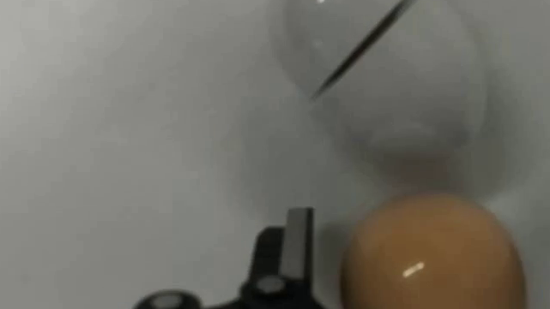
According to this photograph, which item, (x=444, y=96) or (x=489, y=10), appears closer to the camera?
(x=444, y=96)

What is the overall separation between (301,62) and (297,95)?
1.33 inches

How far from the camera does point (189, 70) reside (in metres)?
0.175

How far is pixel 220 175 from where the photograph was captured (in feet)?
0.581

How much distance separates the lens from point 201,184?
0.584 ft

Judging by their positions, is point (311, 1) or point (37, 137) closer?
point (311, 1)

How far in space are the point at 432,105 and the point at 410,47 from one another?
1.4 cm

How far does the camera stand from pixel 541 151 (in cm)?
16.7

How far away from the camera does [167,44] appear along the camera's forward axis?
17.5 cm

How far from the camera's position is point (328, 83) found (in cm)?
13.8

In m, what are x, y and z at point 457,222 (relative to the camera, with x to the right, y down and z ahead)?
(0.042, 0.015, 0.140)

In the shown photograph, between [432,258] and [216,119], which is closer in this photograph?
[432,258]

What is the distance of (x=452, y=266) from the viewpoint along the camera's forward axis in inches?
5.35

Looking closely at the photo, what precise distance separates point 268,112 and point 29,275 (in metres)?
0.084

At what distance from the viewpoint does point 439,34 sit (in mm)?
133

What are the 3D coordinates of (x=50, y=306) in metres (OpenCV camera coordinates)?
(-0.065, 0.044, 0.187)

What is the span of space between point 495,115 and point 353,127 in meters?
0.050

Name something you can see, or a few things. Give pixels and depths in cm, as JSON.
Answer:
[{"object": "dark split", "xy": [366, 44], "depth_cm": 13.2}]
